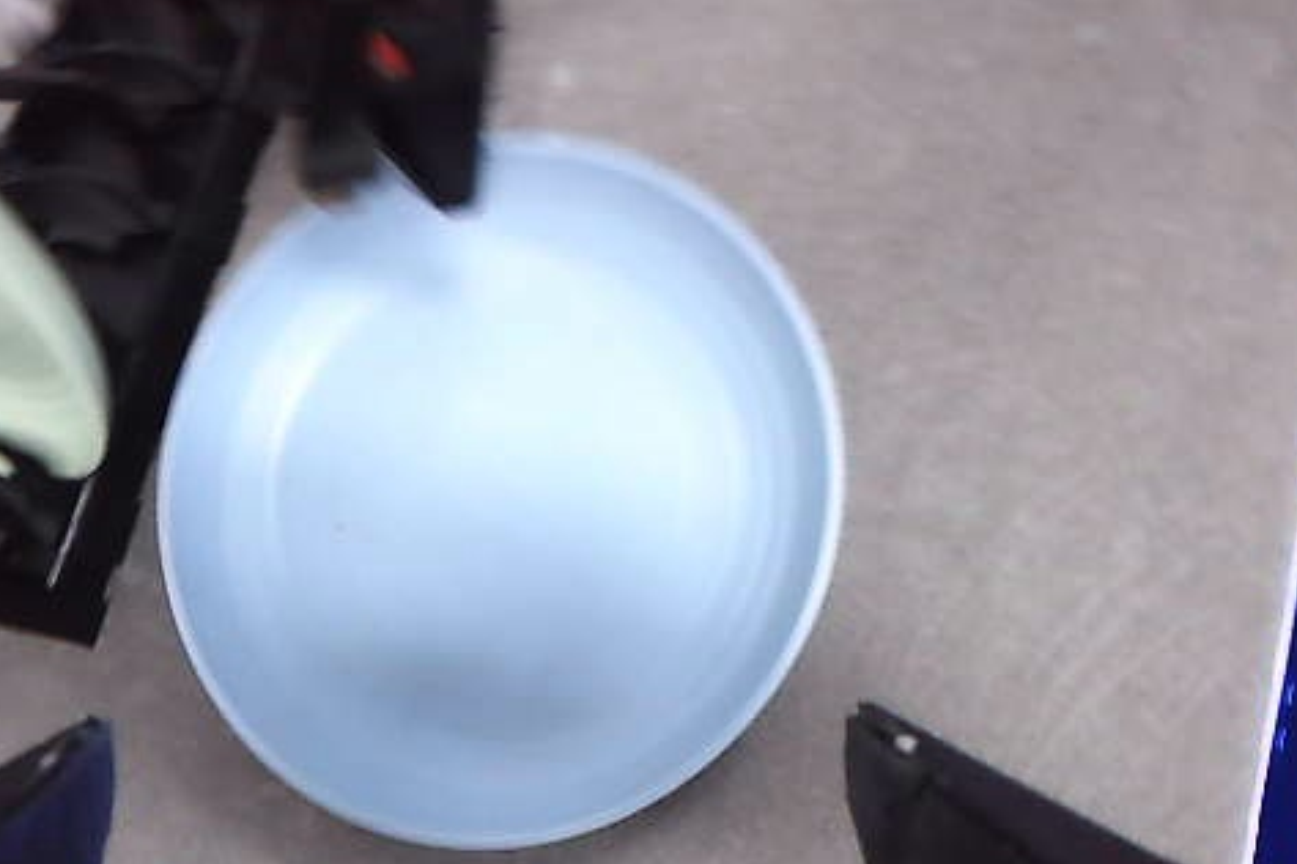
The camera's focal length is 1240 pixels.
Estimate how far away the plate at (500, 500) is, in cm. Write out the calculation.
True size ≈ 21.0 cm
Edge pixels: (180, 624), (830, 374)
Size in pixels = √((830 - 180)² + (624 - 374)²) = 696 px
Depth = focal length × true size / size in pixels = 1240 × 21.0 / 696 = 37.4 cm
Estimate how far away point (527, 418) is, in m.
0.374
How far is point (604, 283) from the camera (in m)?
0.369
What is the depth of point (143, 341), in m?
0.430
